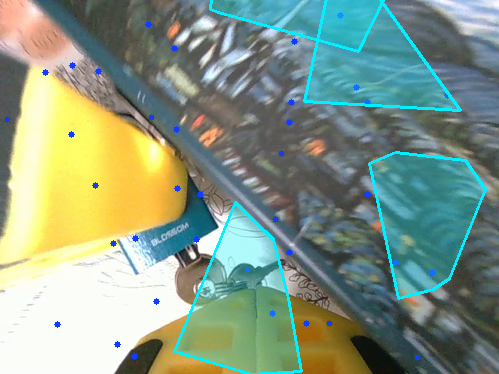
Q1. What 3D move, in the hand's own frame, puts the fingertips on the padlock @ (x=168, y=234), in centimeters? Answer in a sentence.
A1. Seen from the gripper's frame, the fingertips reach the padlock @ (x=168, y=234) by moving 2.2 centimetres to the left, 2.8 centimetres up and 0.5 centimetres back.

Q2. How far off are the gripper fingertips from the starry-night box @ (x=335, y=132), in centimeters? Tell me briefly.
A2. Distance from the fingertips to the starry-night box @ (x=335, y=132): 6.4 centimetres.

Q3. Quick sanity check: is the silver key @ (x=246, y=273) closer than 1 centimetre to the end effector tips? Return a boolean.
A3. false

